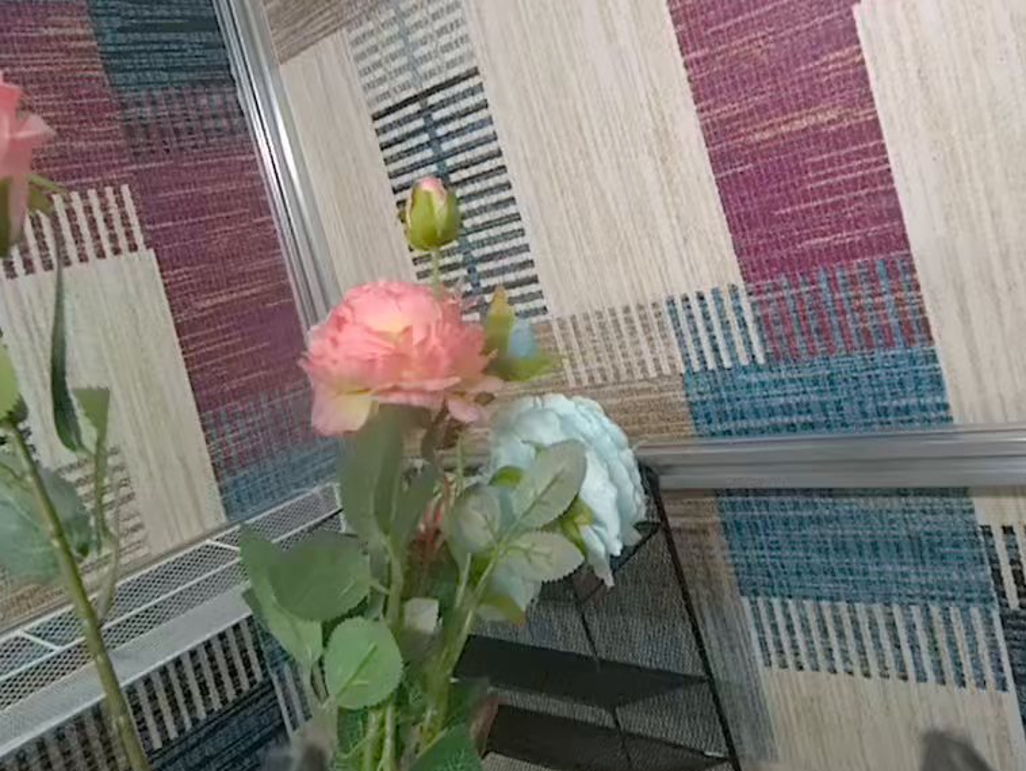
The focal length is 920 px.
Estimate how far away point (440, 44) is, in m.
0.81
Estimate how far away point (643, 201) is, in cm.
73.3
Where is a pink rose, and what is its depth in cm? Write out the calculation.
Pixel: (390, 351)
Opposite edges: (302, 364), (485, 345)
Size in pixels = sqrt((485 - 302)^2 + (364 - 345)^2) = 184 px
Real size: about 7.0 cm
Distance = focal length * real size / size in pixels = 920 * 7.0 / 184 = 35.0 cm
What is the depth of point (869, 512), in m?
0.69
